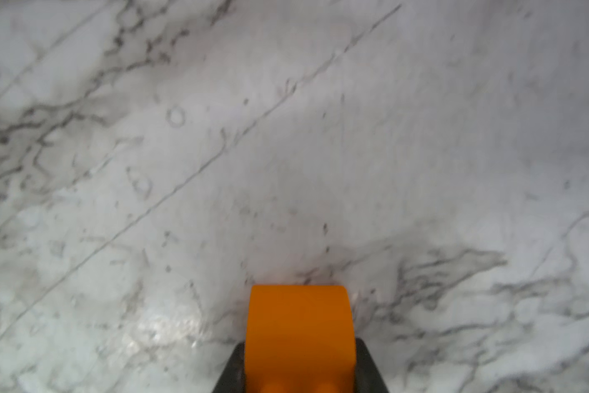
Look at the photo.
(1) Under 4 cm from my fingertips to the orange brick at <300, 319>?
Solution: Yes
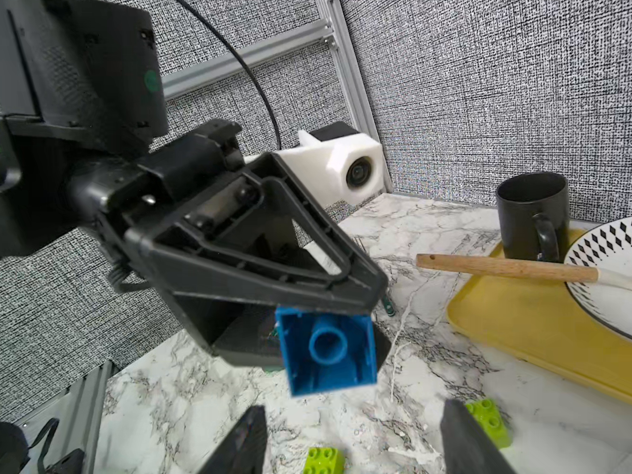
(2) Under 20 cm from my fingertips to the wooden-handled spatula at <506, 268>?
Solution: No
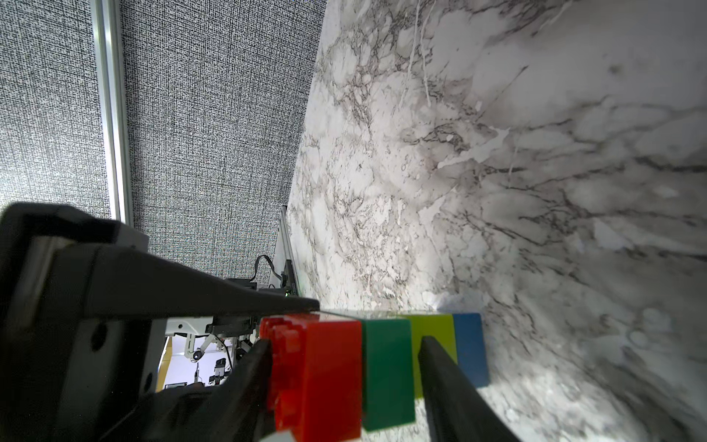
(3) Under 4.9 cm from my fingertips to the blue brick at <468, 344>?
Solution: No
